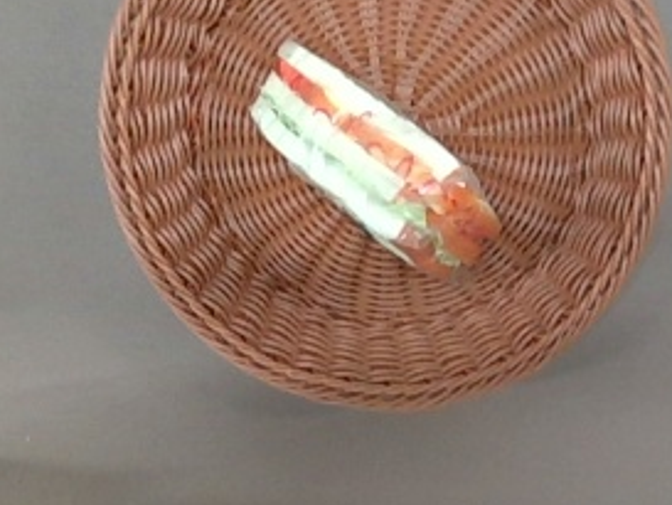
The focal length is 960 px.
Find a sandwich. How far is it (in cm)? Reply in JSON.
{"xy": [368, 153], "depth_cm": 44.4}
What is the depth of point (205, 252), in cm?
53.7
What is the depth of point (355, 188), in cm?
44.2
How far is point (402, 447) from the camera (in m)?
0.600
